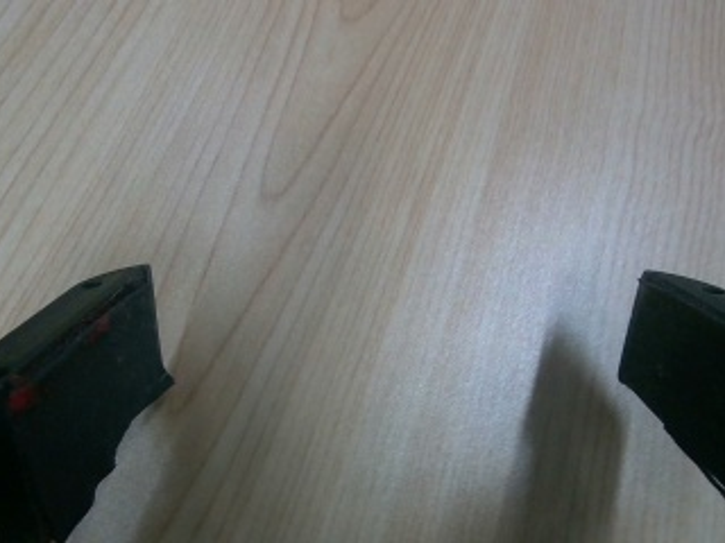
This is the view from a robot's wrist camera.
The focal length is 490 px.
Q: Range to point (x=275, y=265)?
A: 10.9 cm from the camera.
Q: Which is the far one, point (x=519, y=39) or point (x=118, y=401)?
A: Point (x=519, y=39) is further away.
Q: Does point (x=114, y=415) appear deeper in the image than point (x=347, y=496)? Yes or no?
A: No.
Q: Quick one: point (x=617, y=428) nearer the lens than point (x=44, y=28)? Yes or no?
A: Yes.
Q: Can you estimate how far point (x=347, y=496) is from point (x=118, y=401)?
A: I get 4.6 cm.
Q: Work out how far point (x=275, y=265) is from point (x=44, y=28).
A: roughly 9.5 cm
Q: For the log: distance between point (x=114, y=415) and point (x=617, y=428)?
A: Around 9.4 cm, point to point.
